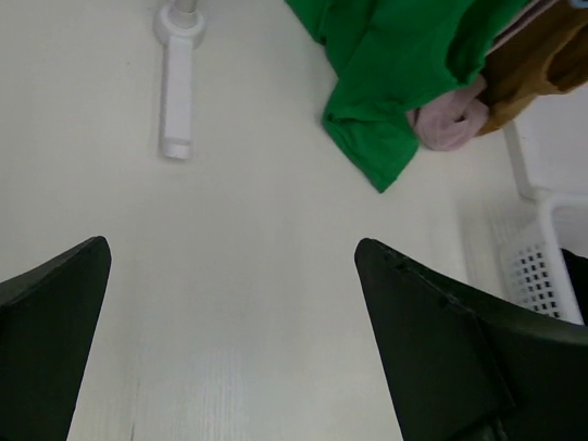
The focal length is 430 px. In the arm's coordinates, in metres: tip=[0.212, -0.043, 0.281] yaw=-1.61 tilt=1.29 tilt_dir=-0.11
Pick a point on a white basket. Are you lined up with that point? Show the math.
White basket: pixel (538, 282)
Where the gripper would land if lowered vertically: (162, 331)
Gap right in the image ≈ 0.381 m
Gap up in the image ≈ 0.053 m
Image right, in the arm's axes = (cos(yaw), sin(yaw)) = (cos(-1.61), sin(-1.61)) = (-0.039, -0.999)
Image up, in the arm's axes = (-sin(yaw), cos(yaw)) = (0.999, -0.039)
Move = gap right · image right + gap up · image up = 0.381 · (-0.039, -0.999) + 0.053 · (0.999, -0.039) = (0.038, -0.383) m
New position = tip + move = (0.212, -0.043) + (0.038, -0.383) = (0.250, -0.426) m
Length of the move = √(0.038² + (-0.383)²) = 0.385 m
Lined up (within 0.02 m)? 0.385 ≥ 0.02, so no
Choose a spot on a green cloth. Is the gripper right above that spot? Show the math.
Green cloth: pixel (405, 8)
Where the gripper would land if lowered vertically: (162, 331)
Gap right in the image ≈ 0.223 m
Gap up in the image ≈ 0.333 m
Image right, in the arm's axes = (cos(yaw), sin(yaw)) = (cos(-1.61), sin(-1.61)) = (-0.039, -0.999)
Image up, in the arm's axes = (-sin(yaw), cos(yaw)) = (0.999, -0.039)
Move = gap right · image right + gap up · image up = 0.223 · (-0.039, -0.999) + 0.333 · (0.999, -0.039) = (0.324, -0.236) m
New position = tip + move = (0.212, -0.043) + (0.324, -0.236) = (0.536, -0.279) m
Length of the move = √(0.324² + (-0.236)²) = 0.401 m
Lined up (within 0.02 m)? 0.401 ≥ 0.02, so no
